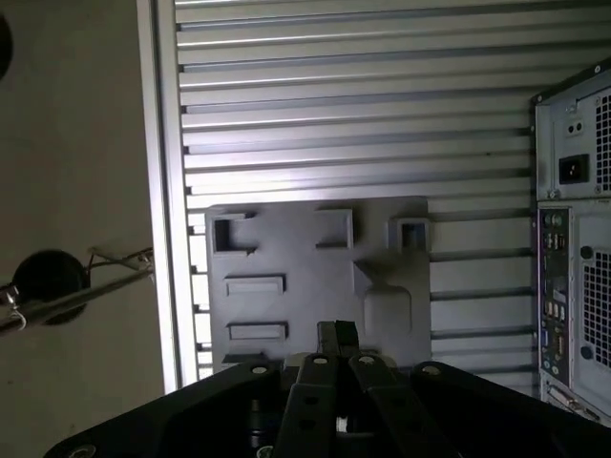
Operator: For the surface at (x=78, y=355) and the grey plastic tray at (x=287, y=252), which is farther from the camera?
A. the surface at (x=78, y=355)
B. the grey plastic tray at (x=287, y=252)
Robot: A. the surface at (x=78, y=355)
Operator: please estimate depth for the surface at (x=18, y=301)
A. 7in
B. 30in
C. 11in
D. 19in
Robot: D. 19in
Operator: For the log: distance between the surface at (x=71, y=176) and the grey plastic tray at (x=287, y=252)?
A. 42in
B. 27in
Robot: A. 42in
Operator: Which is nearer to us in this shot, the surface at (x=469, y=190) or the surface at (x=52, y=314)?
A. the surface at (x=52, y=314)
B. the surface at (x=469, y=190)
Robot: B. the surface at (x=469, y=190)
Operator: How far away from the viewer does the surface at (x=71, y=176) sit?
A. 29in
B. 45in
Robot: B. 45in
Operator: The surface at (x=416, y=111) is how far from the camera?
A. 7in
B. 14in
Robot: B. 14in
